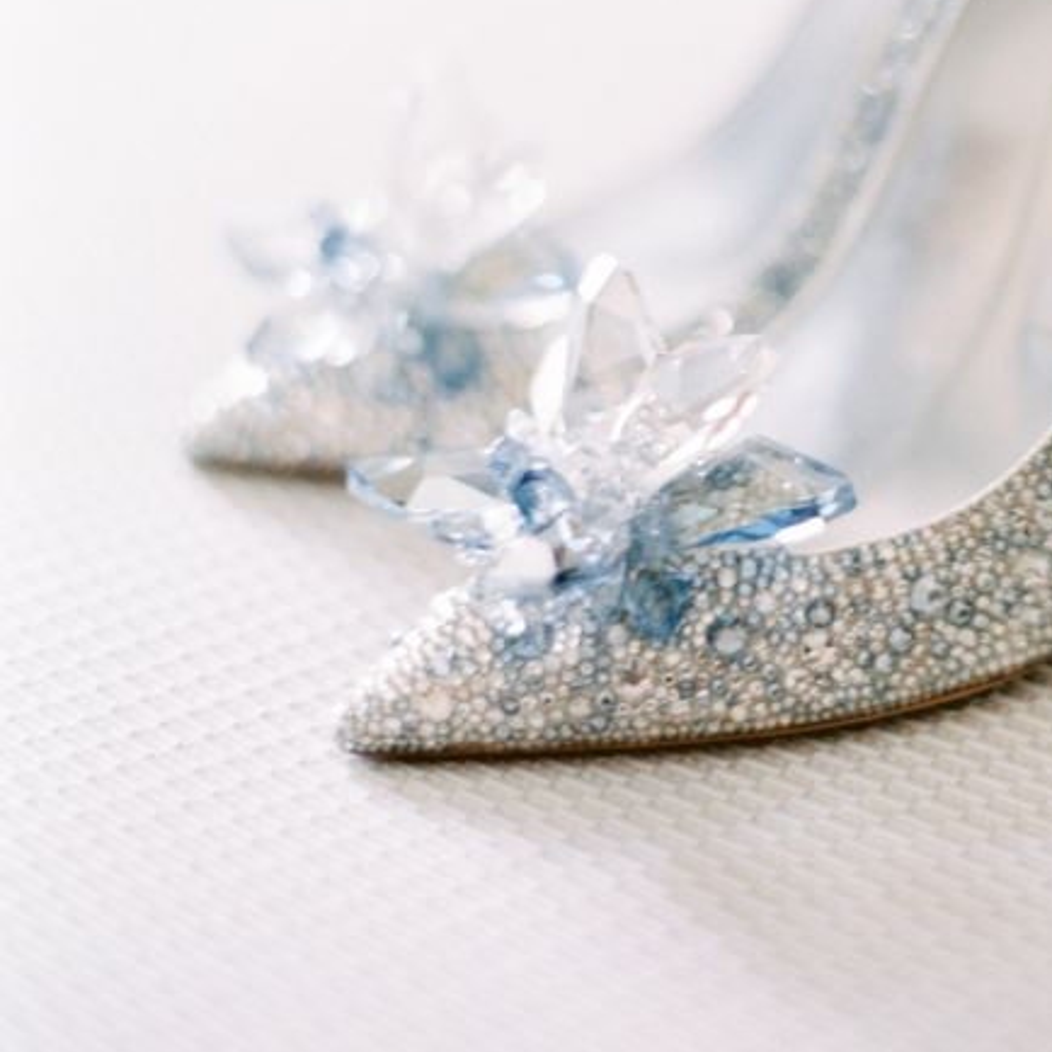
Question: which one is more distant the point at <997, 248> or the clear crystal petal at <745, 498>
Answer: point at <997, 248>

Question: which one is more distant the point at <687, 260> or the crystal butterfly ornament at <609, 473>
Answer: point at <687, 260>

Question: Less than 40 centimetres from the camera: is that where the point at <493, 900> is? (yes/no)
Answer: No.

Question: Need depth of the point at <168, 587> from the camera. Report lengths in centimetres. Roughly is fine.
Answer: 65

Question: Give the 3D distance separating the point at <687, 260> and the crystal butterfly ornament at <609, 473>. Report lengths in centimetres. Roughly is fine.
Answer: 17

